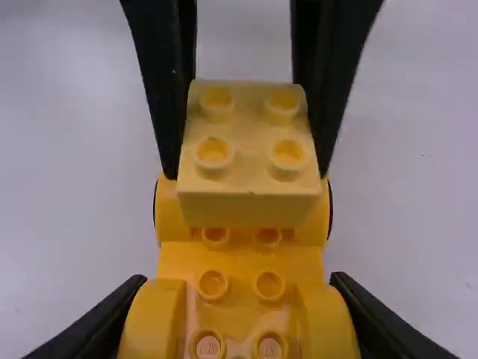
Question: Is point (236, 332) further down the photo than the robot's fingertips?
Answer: Yes.

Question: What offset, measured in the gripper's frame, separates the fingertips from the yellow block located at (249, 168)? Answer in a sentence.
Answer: In gripper coordinates, the offset from the fingertips to the yellow block located at (249, 168) is 0.002m right, 0.046m up and 0.007m back.

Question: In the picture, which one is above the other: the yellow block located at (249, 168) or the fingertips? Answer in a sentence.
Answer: The yellow block located at (249, 168) appears above the fingertips in the picture.

